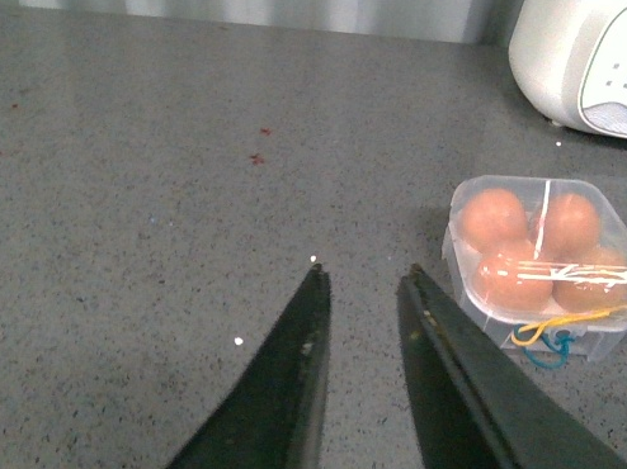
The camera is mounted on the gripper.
Looking through the camera, the box seen at (x=541, y=254) is about 0.280m away.
A straight line from the box seen at (x=541, y=254) to the egg seen at (x=494, y=216) would be 0.037m long.
From the lens, the egg seen at (x=494, y=216) is about 0.308m away.
The egg seen at (x=494, y=216) is approximately 0.041m in width.
